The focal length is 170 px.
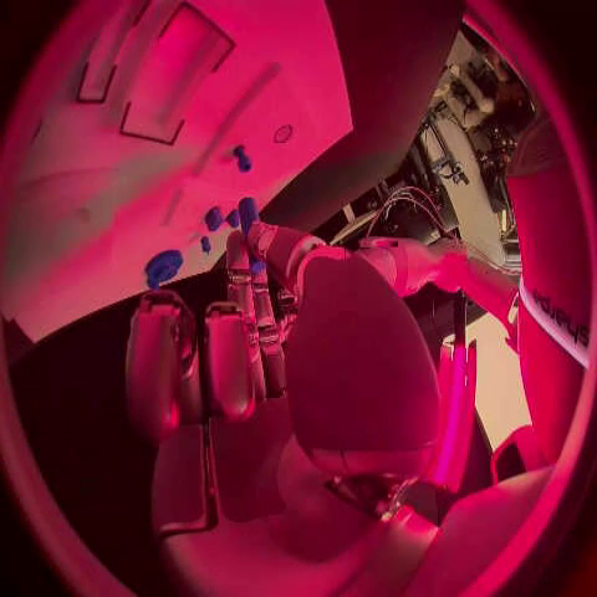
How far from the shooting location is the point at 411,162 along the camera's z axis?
1.379 feet

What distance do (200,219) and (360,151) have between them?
310 mm

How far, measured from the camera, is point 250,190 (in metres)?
0.211

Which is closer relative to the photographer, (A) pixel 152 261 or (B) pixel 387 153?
(A) pixel 152 261

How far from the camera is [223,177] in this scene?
0.515 feet

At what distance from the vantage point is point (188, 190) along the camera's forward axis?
14.3 centimetres

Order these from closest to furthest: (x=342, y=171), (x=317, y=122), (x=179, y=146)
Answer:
1. (x=179, y=146)
2. (x=317, y=122)
3. (x=342, y=171)

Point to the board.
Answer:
(149, 187)

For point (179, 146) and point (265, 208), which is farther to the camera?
point (265, 208)

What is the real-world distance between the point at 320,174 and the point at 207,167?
0.752ft

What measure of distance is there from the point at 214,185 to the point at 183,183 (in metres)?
0.037

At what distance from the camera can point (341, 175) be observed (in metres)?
0.343

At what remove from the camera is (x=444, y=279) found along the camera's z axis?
1.163 feet

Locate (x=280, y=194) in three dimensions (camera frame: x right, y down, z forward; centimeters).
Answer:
(-2.6, -14.9, 28.1)

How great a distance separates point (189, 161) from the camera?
0.377ft

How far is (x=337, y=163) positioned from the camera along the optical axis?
0.927ft

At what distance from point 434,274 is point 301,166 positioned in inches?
15.68

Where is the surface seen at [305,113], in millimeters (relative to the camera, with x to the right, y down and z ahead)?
(11, -156, 137)
